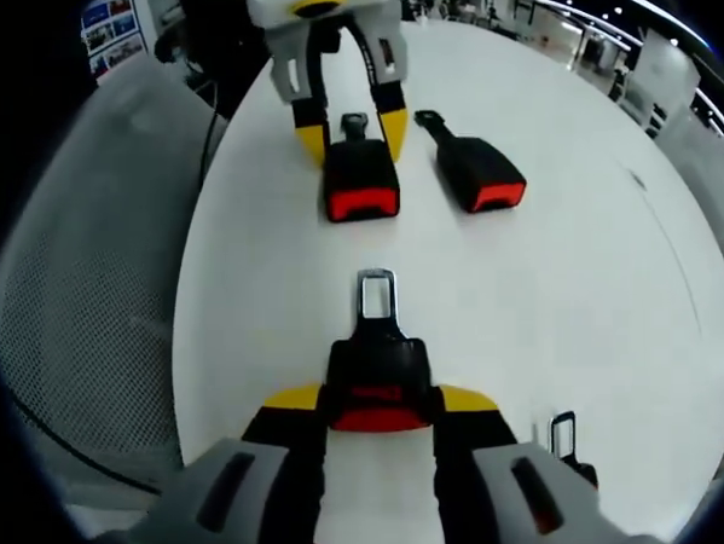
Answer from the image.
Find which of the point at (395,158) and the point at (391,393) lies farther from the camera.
the point at (395,158)
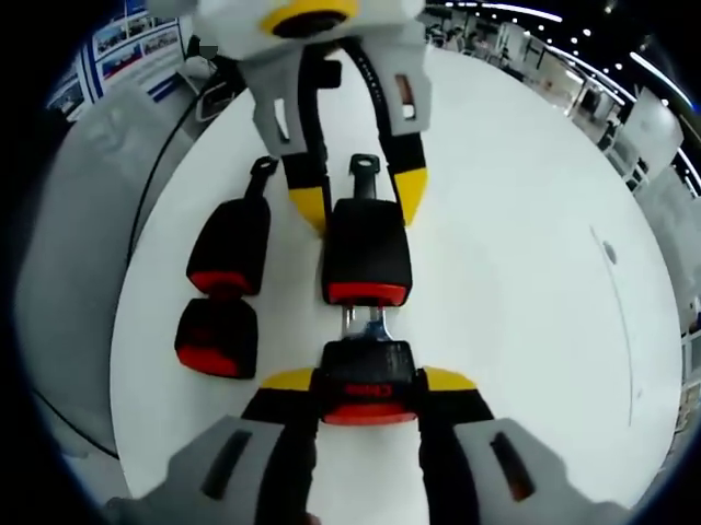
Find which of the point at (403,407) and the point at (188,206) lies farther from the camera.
the point at (188,206)
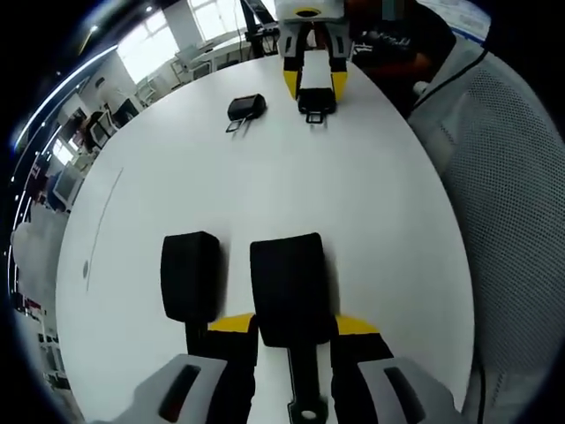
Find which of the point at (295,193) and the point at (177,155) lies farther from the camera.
the point at (177,155)
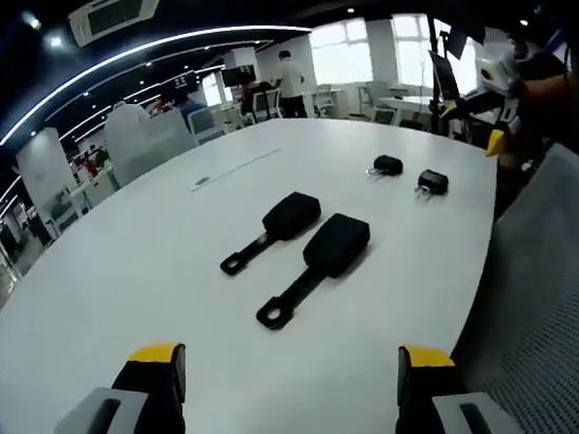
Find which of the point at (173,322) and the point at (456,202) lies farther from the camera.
the point at (456,202)
